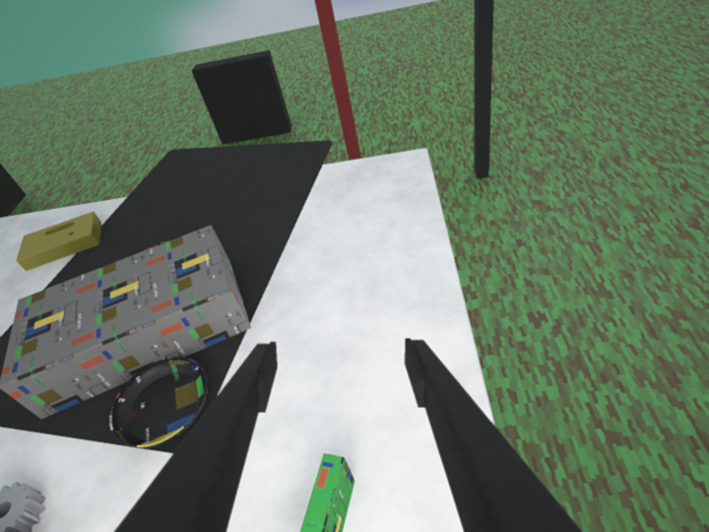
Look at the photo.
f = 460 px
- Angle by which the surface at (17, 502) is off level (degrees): 0
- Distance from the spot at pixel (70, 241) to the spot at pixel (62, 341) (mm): 279
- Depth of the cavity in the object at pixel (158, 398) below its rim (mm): 13
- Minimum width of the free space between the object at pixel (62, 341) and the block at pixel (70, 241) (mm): 166
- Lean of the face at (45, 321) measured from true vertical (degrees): 90
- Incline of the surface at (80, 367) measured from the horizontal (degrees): 90
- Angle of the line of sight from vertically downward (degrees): 47
